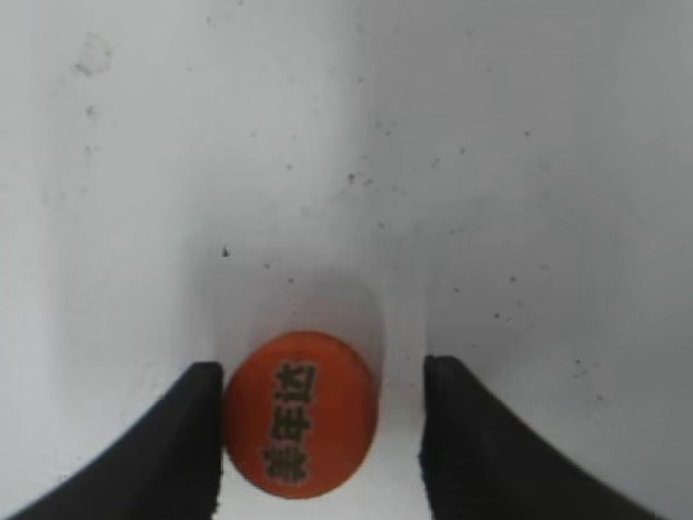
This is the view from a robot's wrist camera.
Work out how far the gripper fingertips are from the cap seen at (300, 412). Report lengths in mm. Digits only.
13
